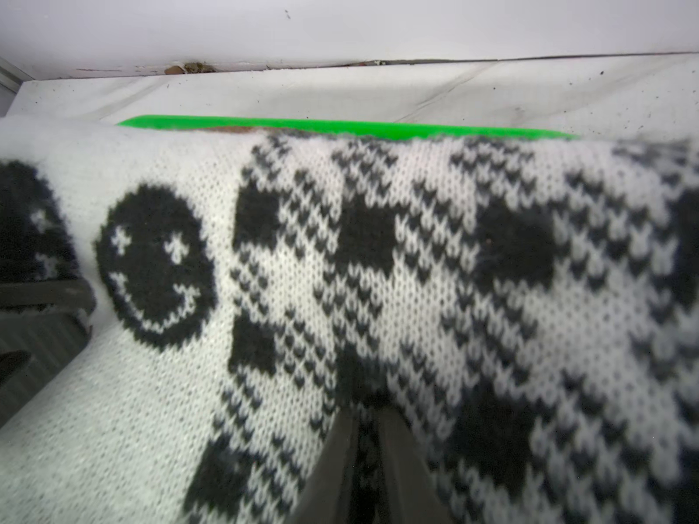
- Where in the image can you see a scarf?
= (405,272)
- Could you estimate how far the spot at (332,321) is from the camera (cm)? Digits only.
= 10.0
